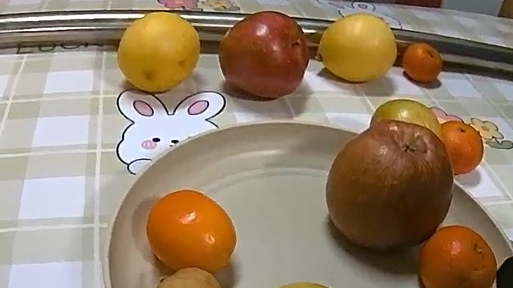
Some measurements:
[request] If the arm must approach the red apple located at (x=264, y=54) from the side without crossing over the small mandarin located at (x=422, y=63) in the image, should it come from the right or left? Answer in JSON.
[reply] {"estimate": "left"}
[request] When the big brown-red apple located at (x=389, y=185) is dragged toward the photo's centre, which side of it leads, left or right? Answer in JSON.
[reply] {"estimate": "left"}
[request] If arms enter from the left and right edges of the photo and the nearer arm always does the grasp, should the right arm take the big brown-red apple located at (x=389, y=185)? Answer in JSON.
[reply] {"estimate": "yes"}
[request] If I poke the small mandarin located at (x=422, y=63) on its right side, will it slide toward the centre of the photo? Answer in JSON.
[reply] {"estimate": "yes"}
